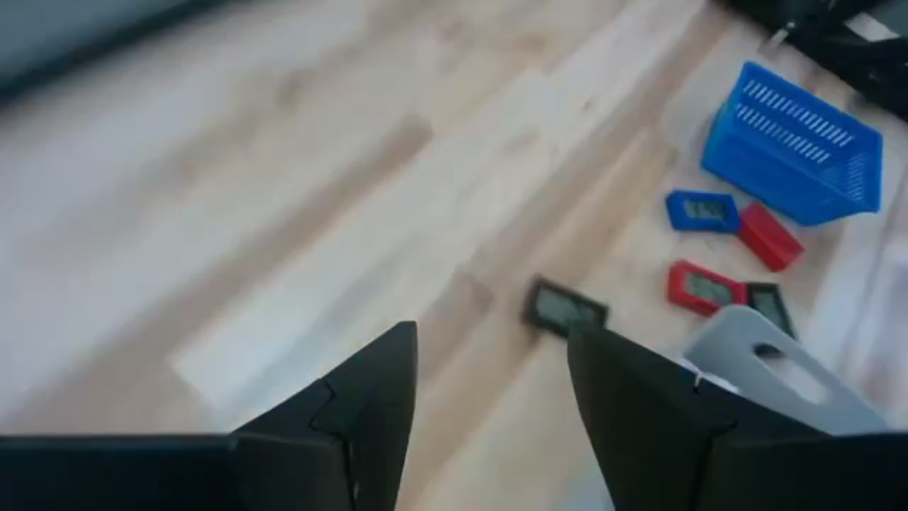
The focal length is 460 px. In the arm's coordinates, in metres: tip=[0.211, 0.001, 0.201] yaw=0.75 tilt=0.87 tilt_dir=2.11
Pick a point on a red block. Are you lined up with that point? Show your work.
Red block: pixel (763, 234)
Where the gripper would land if lowered vertically: (393, 447)
Gap right in the image ≈ 0.325 m
Gap up in the image ≈ 0.186 m
Image right, in the arm's axes = (cos(yaw), sin(yaw)) = (cos(0.75), sin(0.75)) = (0.732, 0.682)
Image up, in the arm's axes = (-sin(yaw), cos(yaw)) = (-0.682, 0.732)
Move = gap right × image right + gap up × image up = 0.325 × (0.732, 0.682) + 0.186 × (-0.682, 0.732) = (0.111, 0.358) m
Goal = tip + move = (0.211, 0.001) + (0.111, 0.358) = (0.322, 0.359) m
Distance to move = √(0.111² + 0.358²) = 0.375 m
Lined up (within 0.02 m)? 0.375 ≥ 0.02, so no
